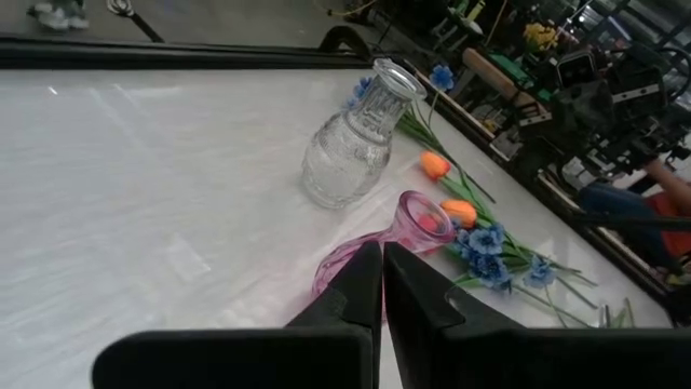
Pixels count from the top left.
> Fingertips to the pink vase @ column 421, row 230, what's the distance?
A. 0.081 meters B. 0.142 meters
A. 0.081 meters
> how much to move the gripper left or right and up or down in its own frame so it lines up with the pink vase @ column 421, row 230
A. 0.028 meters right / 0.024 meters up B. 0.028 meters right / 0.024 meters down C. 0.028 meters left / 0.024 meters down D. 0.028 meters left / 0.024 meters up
B. 0.028 meters right / 0.024 meters down
